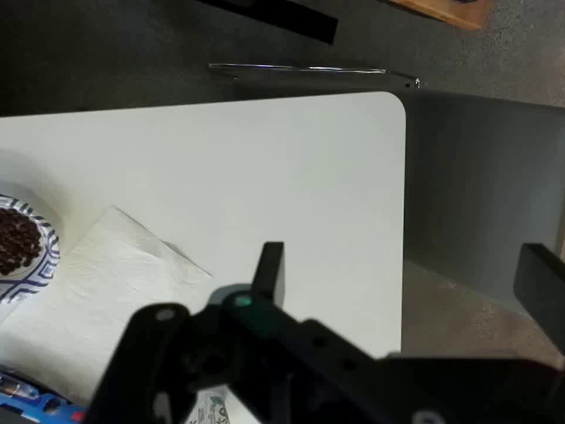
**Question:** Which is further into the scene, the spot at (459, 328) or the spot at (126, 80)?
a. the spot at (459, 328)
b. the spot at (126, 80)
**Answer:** a

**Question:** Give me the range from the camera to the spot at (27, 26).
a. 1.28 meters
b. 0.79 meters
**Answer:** a

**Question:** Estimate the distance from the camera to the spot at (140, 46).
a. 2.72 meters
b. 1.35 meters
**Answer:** b

